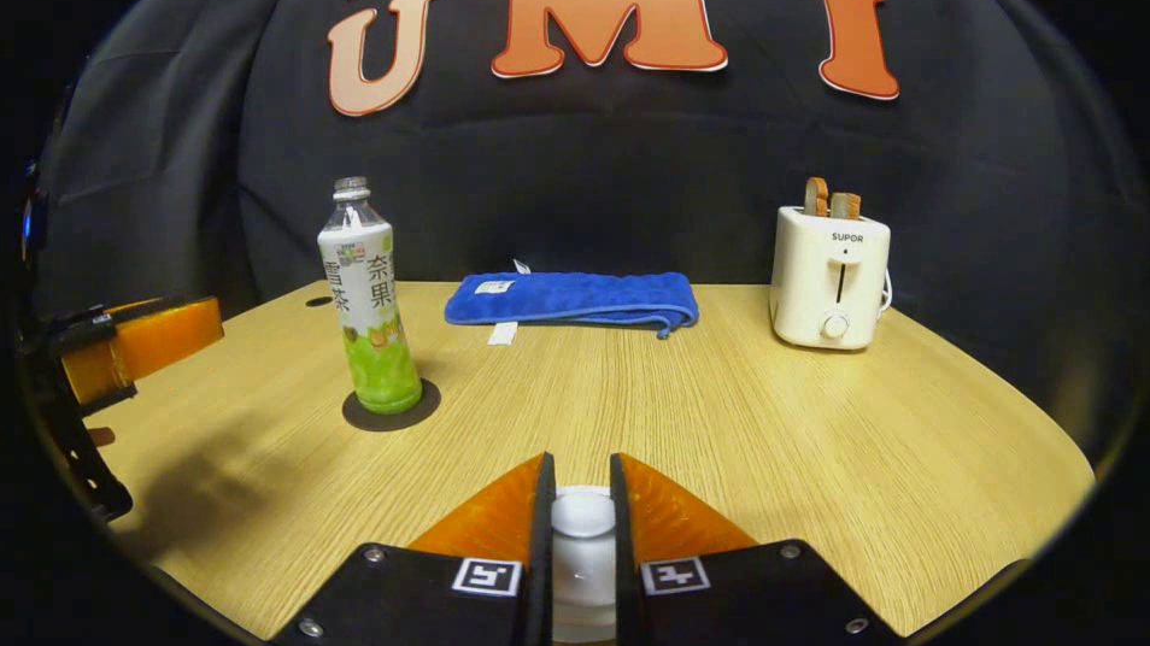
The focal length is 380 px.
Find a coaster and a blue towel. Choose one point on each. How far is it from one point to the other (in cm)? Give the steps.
Coaster: pixel (367, 421), depth ~ 26.9 cm
Blue towel: pixel (570, 297), depth ~ 52.5 cm
Offset in the image plane ~ 20.1 cm
Depth offset = 52.5 - 26.9 = 25.6 cm
Straight-line distance = sqrt(offset in the image plane**2 + depth offset**2) = sqrt(20.1**2 + 25.6**2) = 32.5 cm
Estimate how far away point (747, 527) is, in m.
0.163
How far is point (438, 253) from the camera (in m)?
0.699
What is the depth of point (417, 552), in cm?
6.8
